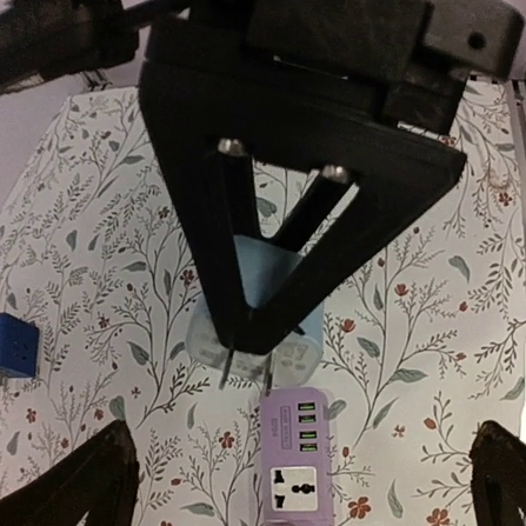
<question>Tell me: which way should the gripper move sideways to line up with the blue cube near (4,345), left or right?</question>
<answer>Left</answer>
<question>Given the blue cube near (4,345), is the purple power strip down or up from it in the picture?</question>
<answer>Down</answer>
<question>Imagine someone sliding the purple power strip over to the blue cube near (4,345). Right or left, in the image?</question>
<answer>Left</answer>
